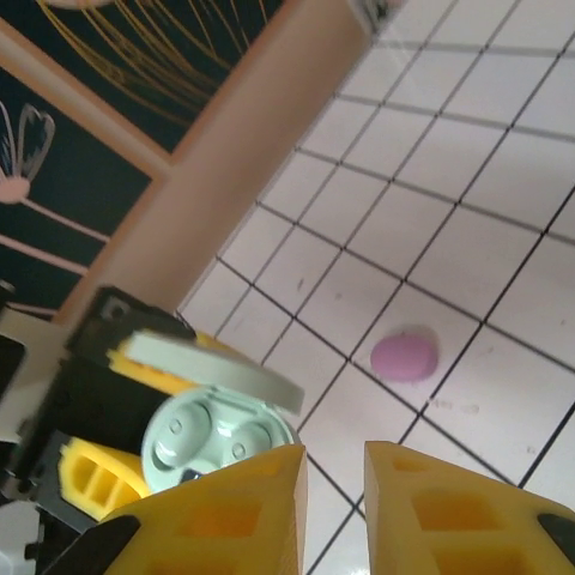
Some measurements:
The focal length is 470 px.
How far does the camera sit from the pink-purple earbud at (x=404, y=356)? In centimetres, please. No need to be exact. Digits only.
44
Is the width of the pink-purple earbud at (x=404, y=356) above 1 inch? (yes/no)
Yes
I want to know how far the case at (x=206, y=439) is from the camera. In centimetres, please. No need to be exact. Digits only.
16
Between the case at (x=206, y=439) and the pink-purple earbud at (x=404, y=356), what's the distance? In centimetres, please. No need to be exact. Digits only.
31
